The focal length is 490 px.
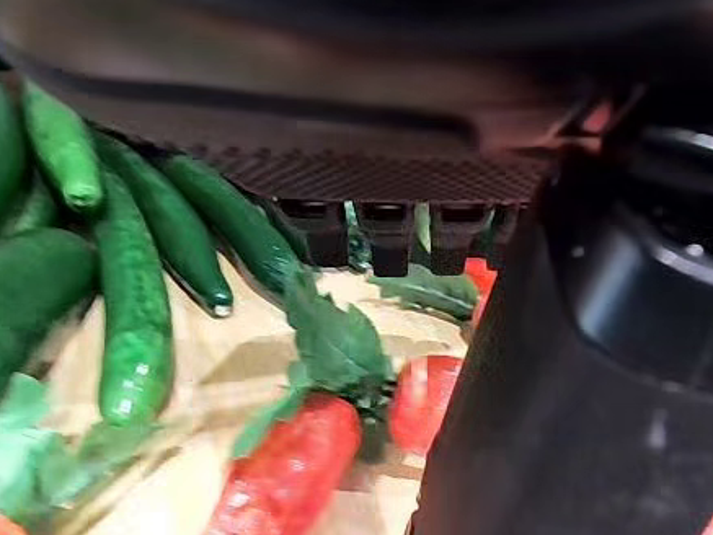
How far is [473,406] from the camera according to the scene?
0.06 m

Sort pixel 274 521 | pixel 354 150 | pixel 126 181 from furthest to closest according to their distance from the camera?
1. pixel 126 181
2. pixel 274 521
3. pixel 354 150

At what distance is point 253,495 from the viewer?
0.510ft

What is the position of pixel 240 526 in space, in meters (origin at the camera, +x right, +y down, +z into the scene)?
(-0.035, 0.078, 0.147)

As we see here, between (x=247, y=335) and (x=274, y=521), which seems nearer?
(x=274, y=521)

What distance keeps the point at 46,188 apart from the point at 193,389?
157mm

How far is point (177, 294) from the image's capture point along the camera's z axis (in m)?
0.28

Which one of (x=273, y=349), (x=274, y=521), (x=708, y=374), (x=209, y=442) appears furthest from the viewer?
(x=273, y=349)

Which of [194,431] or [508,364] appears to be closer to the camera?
[508,364]

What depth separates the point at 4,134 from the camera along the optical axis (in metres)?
0.30

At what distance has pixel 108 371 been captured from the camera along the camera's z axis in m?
0.21

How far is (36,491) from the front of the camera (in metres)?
0.16

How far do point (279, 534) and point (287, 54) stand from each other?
0.15 m

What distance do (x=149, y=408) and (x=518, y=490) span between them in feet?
0.58

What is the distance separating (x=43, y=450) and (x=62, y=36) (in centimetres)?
16.0

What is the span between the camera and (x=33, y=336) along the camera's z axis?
0.22 meters

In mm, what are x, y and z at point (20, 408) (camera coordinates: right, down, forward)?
(-113, 49, 180)

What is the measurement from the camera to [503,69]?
0.155ft

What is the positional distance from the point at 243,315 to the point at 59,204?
0.12 metres

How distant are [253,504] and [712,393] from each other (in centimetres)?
14.3

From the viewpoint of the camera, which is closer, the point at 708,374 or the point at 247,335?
the point at 708,374

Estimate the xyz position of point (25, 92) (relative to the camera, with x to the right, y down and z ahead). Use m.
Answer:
(-0.198, -0.104, 0.344)

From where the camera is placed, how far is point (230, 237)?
31.9 centimetres
